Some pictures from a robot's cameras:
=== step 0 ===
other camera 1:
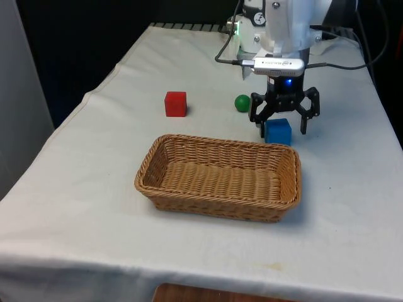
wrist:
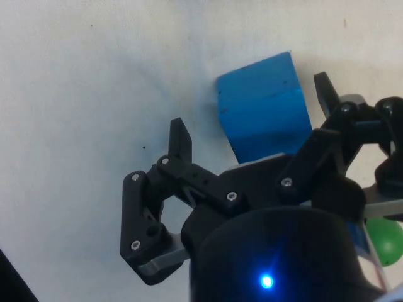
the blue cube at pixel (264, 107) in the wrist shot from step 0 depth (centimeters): 21.9
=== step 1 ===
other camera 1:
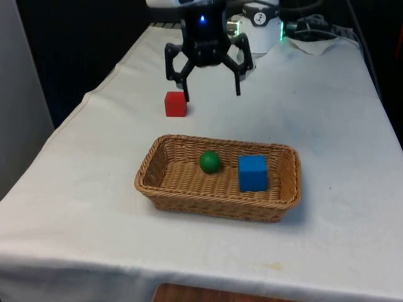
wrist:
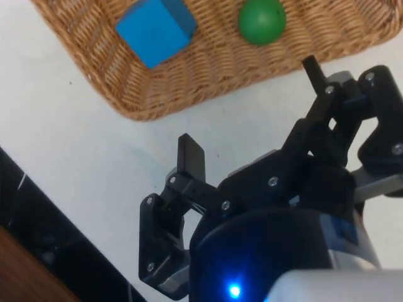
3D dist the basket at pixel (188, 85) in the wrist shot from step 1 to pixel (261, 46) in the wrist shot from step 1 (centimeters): 8.1
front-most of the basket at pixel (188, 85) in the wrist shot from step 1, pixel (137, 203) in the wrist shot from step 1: basket at pixel (188, 85) in the wrist shot from step 1
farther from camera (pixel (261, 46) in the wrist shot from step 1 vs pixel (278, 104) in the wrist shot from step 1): pixel (278, 104) in the wrist shot from step 1
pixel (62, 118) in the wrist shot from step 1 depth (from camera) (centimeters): 50.2
